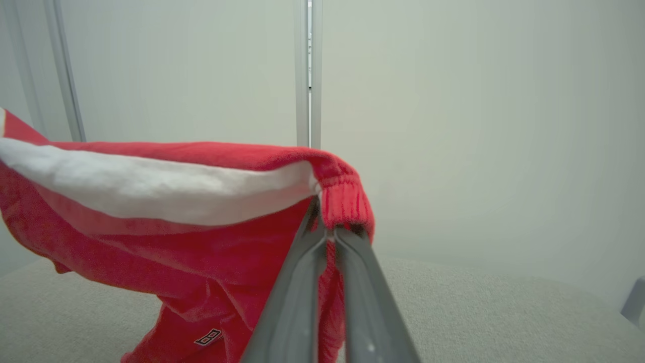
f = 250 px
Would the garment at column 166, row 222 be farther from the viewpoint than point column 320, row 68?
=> no
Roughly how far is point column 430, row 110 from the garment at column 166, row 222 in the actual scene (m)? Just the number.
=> 0.681
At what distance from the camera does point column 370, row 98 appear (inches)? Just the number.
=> 27.2
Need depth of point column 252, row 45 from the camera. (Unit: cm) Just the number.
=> 73.8
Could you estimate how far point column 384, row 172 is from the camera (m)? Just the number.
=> 0.731
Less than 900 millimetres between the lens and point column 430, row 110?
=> yes
